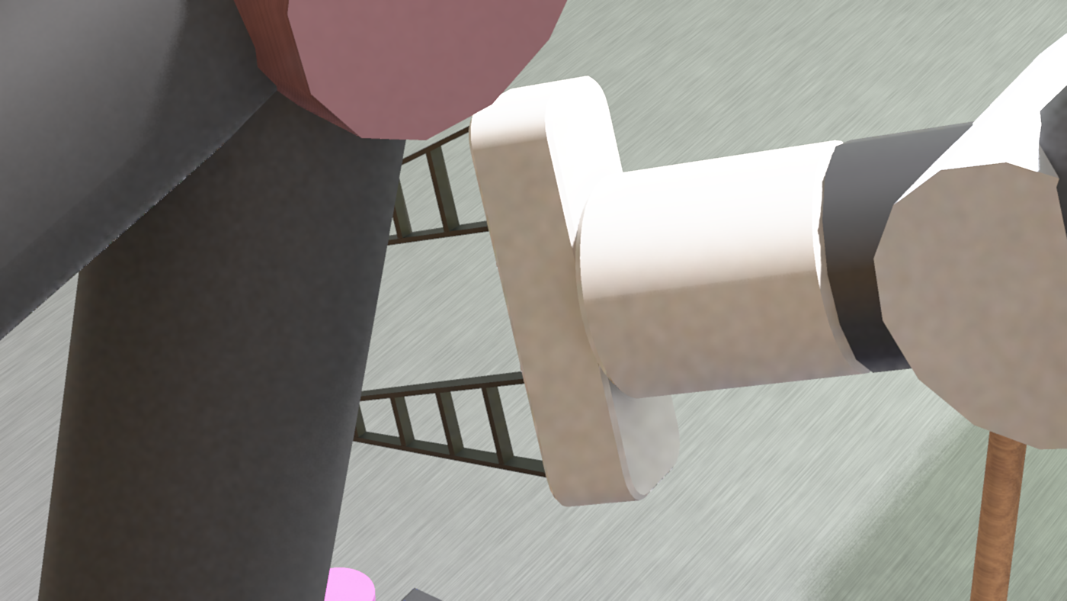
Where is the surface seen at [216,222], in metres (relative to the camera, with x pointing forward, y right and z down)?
(0.539, -0.070, -0.017)

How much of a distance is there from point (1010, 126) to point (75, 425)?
0.267m

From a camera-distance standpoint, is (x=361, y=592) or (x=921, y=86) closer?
(x=361, y=592)

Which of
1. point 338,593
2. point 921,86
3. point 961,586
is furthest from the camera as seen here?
point 921,86

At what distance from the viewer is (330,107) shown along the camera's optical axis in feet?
1.668

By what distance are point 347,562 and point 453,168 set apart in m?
0.634

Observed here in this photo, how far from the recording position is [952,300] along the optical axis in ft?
2.231

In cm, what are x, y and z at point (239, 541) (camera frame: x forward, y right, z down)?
(57.3, -6.9, 5.7)

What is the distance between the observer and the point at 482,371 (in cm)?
231.6

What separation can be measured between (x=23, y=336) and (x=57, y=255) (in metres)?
1.922

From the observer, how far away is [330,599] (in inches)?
37.75

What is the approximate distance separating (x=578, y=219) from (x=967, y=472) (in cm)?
149.8

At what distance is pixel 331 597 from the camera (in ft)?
3.149

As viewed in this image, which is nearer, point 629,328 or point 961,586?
point 629,328

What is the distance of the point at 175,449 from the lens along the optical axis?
1.842 ft

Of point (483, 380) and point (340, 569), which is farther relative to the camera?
point (340, 569)

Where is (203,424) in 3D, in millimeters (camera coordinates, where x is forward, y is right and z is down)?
(558, -75, 28)

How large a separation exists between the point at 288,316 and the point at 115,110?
0.080 meters

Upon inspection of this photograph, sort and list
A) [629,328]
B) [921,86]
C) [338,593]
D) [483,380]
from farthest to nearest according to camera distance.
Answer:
[921,86], [338,593], [483,380], [629,328]

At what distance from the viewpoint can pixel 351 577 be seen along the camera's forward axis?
3.180 feet

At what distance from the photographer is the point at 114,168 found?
1.615 feet

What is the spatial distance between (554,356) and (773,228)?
0.282 ft

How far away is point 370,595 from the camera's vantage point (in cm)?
96.1
